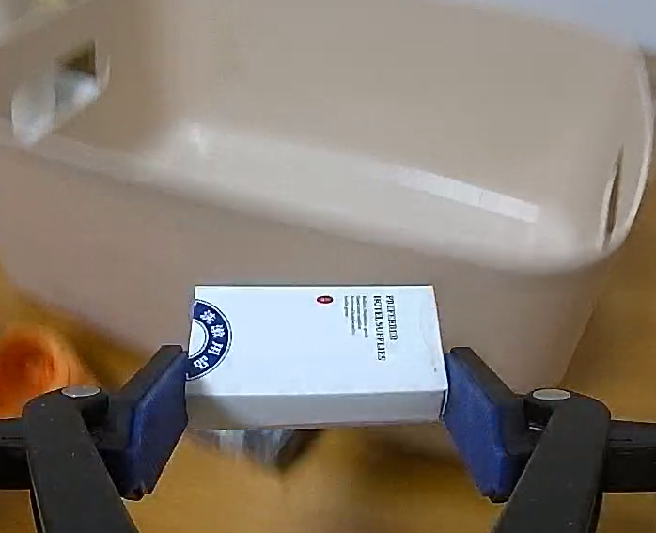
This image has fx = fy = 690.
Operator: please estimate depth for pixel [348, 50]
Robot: Somewhere near 387 millimetres.
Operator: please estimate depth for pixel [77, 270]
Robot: Somewhere near 277 millimetres.
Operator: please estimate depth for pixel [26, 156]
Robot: Somewhere near 240 millimetres.
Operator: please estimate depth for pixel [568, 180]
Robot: Somewhere near 368 millimetres.
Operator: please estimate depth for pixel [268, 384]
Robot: Somewhere near 138 millimetres.
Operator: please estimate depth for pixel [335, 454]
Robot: Somewhere near 279 millimetres.
